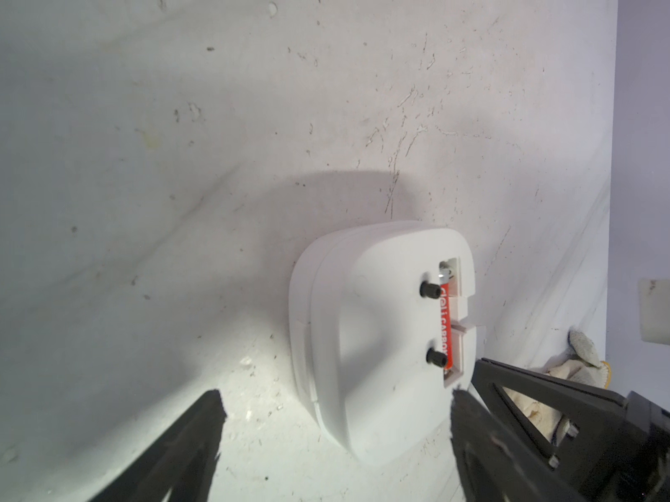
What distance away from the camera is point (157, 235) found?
0.098 m

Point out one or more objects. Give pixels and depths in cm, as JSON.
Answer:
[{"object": "white alarm", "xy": [378, 339], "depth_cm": 10.7}]

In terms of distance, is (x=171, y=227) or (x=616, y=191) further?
(x=616, y=191)

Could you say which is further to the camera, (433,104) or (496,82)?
(496,82)

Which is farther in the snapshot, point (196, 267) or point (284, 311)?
point (284, 311)

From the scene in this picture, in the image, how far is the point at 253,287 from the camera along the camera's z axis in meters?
0.119

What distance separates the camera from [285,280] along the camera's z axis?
0.127 metres

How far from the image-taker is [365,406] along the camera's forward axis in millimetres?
106

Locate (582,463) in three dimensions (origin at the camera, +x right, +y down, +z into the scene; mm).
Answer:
(132, 106, 149)

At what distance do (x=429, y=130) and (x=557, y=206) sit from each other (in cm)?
23.1

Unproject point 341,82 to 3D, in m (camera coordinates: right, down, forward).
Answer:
(0.003, -0.077, 0.136)

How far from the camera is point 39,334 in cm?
8.4

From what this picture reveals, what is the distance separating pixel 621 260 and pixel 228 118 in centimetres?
64.9

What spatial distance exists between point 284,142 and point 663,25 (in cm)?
63.8

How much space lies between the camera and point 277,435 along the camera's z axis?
13.0 cm

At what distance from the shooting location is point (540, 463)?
6.6 cm

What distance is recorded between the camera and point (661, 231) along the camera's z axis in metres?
0.433
